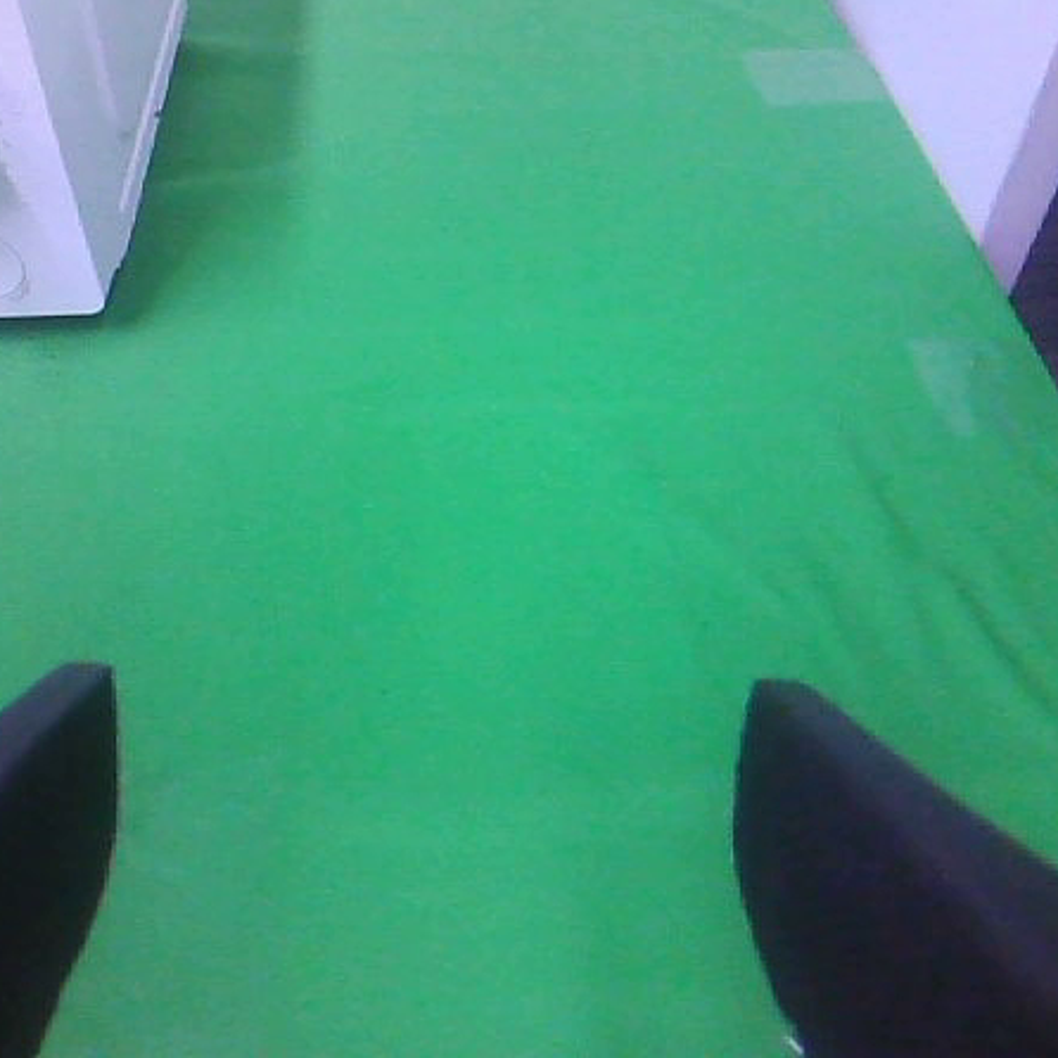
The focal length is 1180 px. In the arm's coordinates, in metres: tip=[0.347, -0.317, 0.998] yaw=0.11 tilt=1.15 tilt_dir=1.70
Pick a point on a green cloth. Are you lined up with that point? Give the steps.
Green cloth: pixel (542, 387)
Going straight down, the gripper lands: below the image
Gap right in the image: about 0.043 m
Gap up in the image: about 0.303 m
Image right, in the arm's axes = (cos(yaw), sin(yaw)) = (cos(0.11), sin(0.11)) = (0.994, 0.110)
Image up, in the arm's axes = (-sin(yaw), cos(yaw)) = (-0.110, 0.994)
Move = gap right * image right + gap up * image up = 0.043 * (0.994, 0.110) + 0.303 * (-0.110, 0.994) = (0.009, 0.306) m
New position = tip + move = (0.347, -0.317) + (0.009, 0.306) = (0.356, -0.011) m
Distance to move = sqrt(0.009^2 + 0.306^2) = 0.306 m
Lined up (within 0.02 m)? 0.306 >= 0.02, so no
